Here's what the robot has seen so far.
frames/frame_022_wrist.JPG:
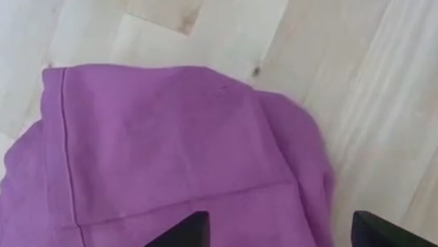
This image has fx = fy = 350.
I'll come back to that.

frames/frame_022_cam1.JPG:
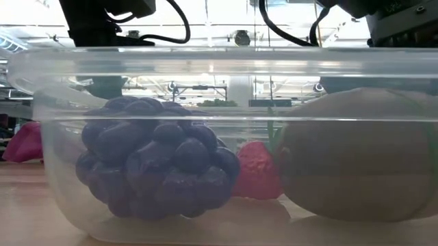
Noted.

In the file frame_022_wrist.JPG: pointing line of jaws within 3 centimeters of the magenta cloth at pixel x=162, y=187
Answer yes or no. no
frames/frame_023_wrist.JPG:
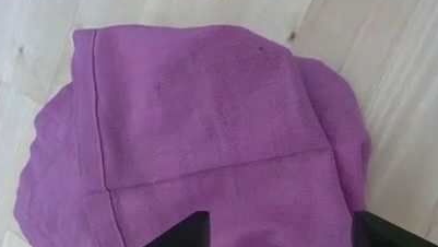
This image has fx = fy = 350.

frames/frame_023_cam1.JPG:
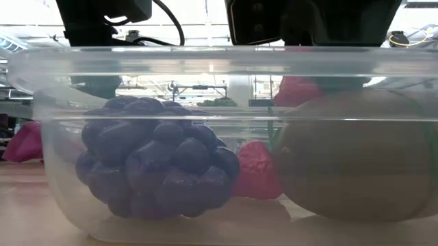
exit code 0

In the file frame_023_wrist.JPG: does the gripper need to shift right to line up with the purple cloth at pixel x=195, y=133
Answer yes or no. no
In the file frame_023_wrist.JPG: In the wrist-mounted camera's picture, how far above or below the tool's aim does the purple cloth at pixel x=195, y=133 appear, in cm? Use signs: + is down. -1.5
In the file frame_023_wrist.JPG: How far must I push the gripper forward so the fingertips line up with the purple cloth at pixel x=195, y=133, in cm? 6.3
